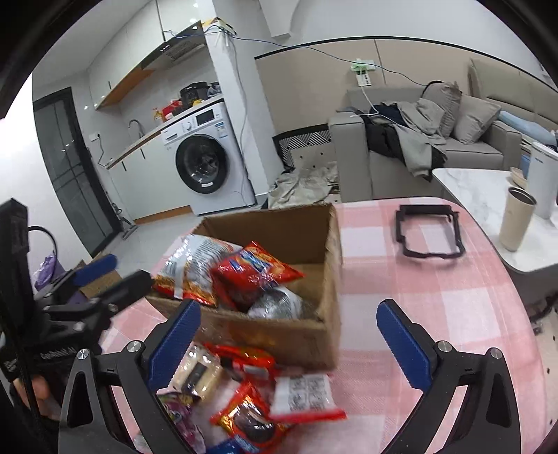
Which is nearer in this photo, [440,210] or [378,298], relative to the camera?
[378,298]

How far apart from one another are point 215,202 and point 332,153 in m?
1.196

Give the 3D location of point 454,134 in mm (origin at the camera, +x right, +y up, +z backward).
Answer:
(1223, 785, -1072)

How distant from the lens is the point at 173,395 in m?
0.174

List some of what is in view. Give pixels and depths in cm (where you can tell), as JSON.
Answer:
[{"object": "white side table", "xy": [488, 195]}, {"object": "cracker pack", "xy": [196, 374], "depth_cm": 21.3}, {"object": "beige cup", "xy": [515, 219]}, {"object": "red snack bag", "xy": [254, 272], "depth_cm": 21.5}, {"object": "open cardboard box", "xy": [314, 335], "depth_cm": 14.7}, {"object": "pink checked tablecloth", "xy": [418, 286], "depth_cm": 25.7}]

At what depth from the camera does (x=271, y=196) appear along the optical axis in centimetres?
181.3

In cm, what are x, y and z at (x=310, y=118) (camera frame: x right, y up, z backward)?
(20.5, 115.4, -176.9)

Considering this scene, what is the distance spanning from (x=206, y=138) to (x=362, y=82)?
1418 millimetres

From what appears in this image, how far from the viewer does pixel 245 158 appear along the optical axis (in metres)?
1.600

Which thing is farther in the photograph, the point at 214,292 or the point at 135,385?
the point at 214,292

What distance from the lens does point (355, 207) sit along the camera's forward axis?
1.503 ft

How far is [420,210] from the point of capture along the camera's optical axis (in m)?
0.367

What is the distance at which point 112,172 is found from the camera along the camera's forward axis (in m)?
1.937

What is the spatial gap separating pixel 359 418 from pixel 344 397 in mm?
31

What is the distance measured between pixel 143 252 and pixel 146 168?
895 millimetres

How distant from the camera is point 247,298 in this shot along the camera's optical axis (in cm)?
22.5

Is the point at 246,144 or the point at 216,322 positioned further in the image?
the point at 246,144

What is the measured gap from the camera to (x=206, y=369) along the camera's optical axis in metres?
0.218
